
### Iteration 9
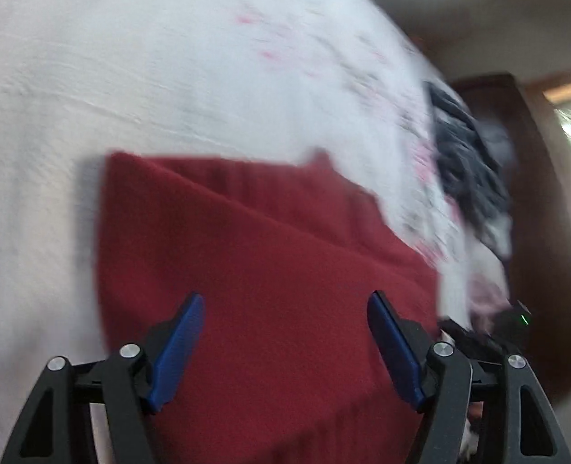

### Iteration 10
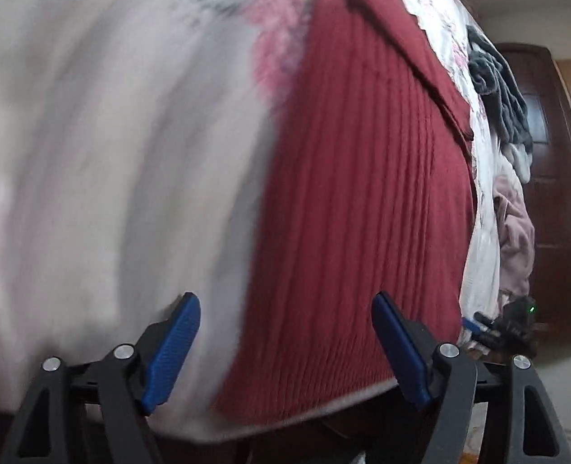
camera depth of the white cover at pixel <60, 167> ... 79 millimetres
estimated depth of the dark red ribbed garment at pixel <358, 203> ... 194 millimetres
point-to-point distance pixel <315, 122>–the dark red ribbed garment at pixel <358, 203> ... 67 millimetres
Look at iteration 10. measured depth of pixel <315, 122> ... 160 millimetres
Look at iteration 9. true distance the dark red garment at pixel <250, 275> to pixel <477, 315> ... 793 millimetres
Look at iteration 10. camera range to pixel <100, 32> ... 78 millimetres
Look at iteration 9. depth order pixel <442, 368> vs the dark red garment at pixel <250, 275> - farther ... the dark red garment at pixel <250, 275>
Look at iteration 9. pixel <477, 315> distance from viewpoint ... 655 millimetres
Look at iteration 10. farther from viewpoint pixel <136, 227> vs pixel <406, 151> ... pixel <406, 151>
